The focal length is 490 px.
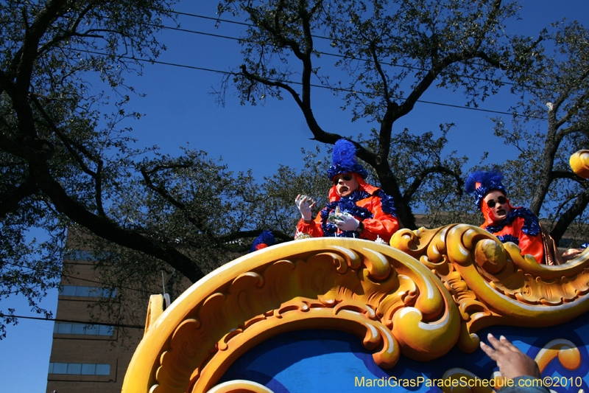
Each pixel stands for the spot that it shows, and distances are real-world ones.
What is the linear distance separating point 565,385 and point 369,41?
27.0 ft

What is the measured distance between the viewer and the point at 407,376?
2279 millimetres

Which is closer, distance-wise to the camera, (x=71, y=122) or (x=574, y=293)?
(x=574, y=293)

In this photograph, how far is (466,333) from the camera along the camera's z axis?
7.73 feet

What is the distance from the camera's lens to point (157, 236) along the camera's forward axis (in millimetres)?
8781

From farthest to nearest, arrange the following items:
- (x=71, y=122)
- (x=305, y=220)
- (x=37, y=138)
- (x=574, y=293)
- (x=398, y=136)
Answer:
(x=398, y=136) > (x=71, y=122) > (x=37, y=138) > (x=305, y=220) > (x=574, y=293)

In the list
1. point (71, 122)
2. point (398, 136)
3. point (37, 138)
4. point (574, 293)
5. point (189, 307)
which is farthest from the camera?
point (398, 136)

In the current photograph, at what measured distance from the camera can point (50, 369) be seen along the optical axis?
27688mm

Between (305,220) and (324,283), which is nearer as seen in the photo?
(324,283)

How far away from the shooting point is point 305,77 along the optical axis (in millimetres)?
9516

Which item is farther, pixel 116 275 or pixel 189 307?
pixel 116 275

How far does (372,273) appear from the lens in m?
2.33

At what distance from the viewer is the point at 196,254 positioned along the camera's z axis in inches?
380

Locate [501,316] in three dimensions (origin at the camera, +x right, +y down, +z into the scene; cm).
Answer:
(103, 59, 243)

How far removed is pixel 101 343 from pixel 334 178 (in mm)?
28319

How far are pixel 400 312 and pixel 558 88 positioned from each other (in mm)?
9612

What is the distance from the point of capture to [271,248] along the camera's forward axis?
2318mm

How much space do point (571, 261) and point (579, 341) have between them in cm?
43

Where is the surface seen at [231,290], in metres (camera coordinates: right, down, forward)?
(-0.29, 0.43, 2.23)

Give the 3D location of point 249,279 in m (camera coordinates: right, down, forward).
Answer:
(-0.20, 0.38, 2.23)

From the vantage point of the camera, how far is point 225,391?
2096 mm

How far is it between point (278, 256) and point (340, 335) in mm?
470

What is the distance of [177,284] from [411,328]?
9.35m
